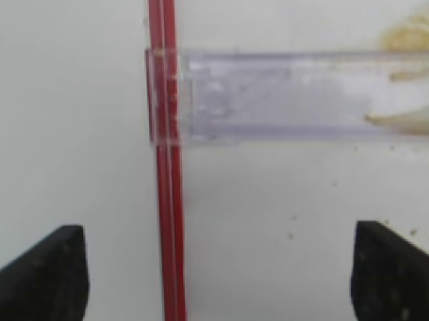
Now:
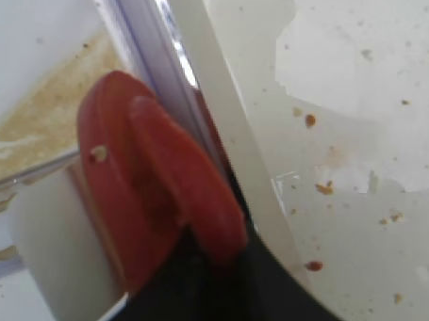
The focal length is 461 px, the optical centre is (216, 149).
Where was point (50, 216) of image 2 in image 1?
out of view
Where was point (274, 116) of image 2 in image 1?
out of view
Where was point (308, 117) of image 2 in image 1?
out of view
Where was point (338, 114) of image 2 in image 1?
out of view
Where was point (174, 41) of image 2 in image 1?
out of view
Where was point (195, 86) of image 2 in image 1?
out of view
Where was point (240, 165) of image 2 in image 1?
out of view
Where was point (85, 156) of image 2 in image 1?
out of view
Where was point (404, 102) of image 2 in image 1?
out of view
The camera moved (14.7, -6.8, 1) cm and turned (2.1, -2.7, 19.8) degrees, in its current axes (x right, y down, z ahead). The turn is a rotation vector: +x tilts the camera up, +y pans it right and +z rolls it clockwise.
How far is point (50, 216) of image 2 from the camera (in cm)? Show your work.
Same point in image 1: out of view, so can't triangulate
Estimated depth ≈ 11.2 cm
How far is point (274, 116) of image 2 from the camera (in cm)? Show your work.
Same point in image 1: out of view, so can't triangulate
Estimated depth ≈ 15.6 cm
